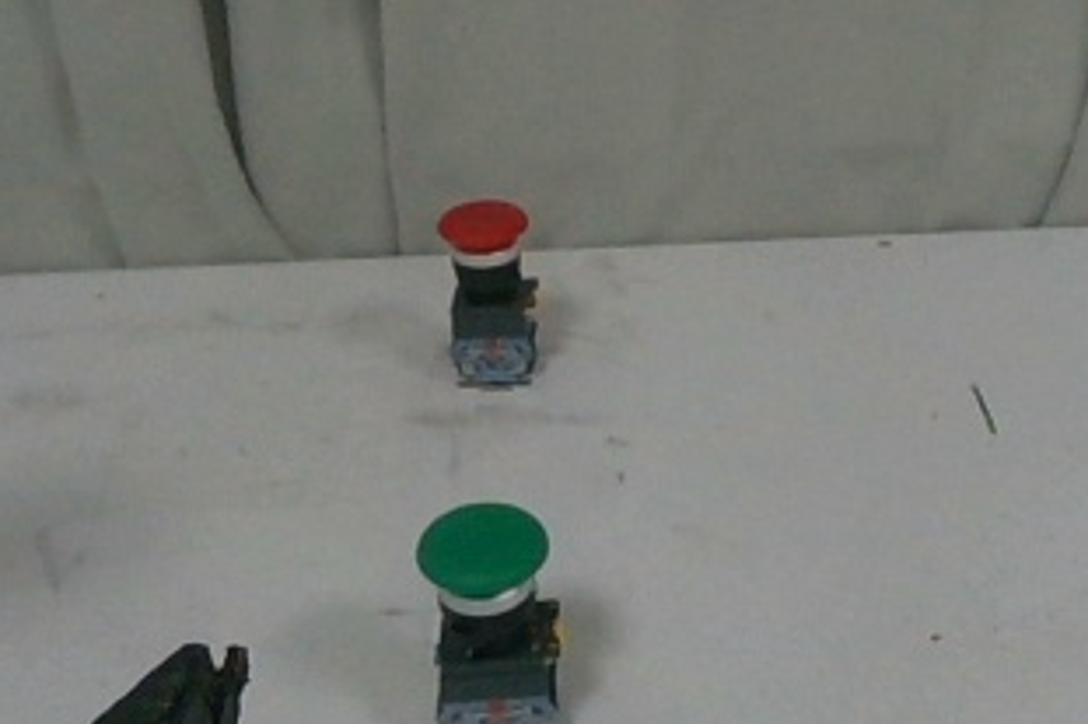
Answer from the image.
A grasp on the green button near (484, 550) requires a jaw opening of about 3.8 centimetres.
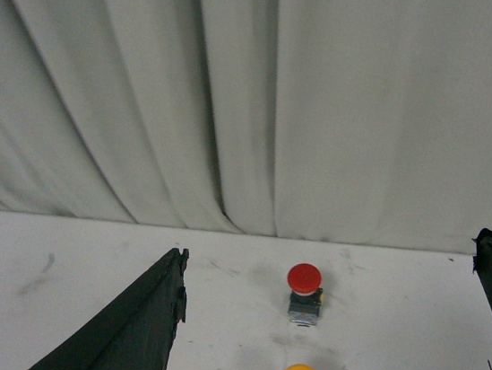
A grasp on the red button requires a jaw opening of about 3.6 centimetres.
